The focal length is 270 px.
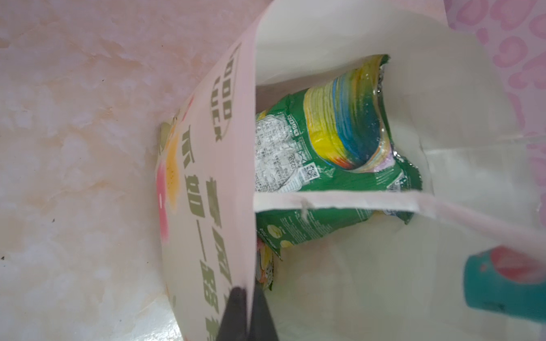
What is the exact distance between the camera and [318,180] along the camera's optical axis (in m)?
0.202

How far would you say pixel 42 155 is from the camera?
0.250 meters

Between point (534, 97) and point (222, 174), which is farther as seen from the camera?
point (534, 97)

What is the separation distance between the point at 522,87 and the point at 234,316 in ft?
2.640

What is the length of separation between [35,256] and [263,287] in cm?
22.6

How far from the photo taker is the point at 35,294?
0.247 m

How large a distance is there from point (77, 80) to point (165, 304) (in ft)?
0.820

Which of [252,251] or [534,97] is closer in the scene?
[252,251]

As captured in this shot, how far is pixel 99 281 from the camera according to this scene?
10.81 inches

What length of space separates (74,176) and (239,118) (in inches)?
10.31

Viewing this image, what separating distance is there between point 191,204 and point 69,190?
0.683 feet

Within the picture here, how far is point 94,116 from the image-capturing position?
275 mm

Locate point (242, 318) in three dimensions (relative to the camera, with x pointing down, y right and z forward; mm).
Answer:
(39, -9, 80)

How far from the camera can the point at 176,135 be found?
0.168 m

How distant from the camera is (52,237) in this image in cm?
25.4

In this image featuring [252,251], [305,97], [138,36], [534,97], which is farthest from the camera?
[534,97]

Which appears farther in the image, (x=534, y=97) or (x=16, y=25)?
(x=534, y=97)

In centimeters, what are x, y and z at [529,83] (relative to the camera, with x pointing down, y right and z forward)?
(-17.6, 54.0, 62.3)

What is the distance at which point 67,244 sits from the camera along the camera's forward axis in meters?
0.261

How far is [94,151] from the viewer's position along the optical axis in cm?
27.4

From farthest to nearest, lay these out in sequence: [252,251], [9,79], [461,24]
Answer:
[461,24] → [9,79] → [252,251]

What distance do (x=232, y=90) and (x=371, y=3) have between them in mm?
76

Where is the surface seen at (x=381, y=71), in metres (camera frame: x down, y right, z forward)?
(-0.059, 0.067, 0.173)
